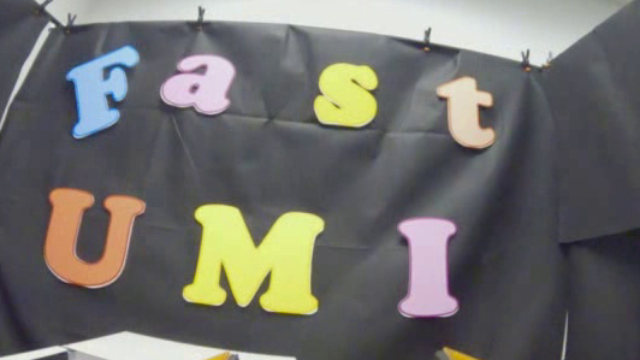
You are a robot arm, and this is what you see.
point column 135, row 359 depth (from camera) (millimetres)	586
point column 152, row 300 depth value (millimetres)	919
proximity winner point column 195, row 202 vs point column 167, row 0	point column 195, row 202
point column 314, row 204 depth from viewpoint (millimetres)	1073
point column 152, row 300 → point column 195, row 202 length (millimetres)	333
est. distance point column 167, row 0 to point column 117, row 81 (millimetres)	976
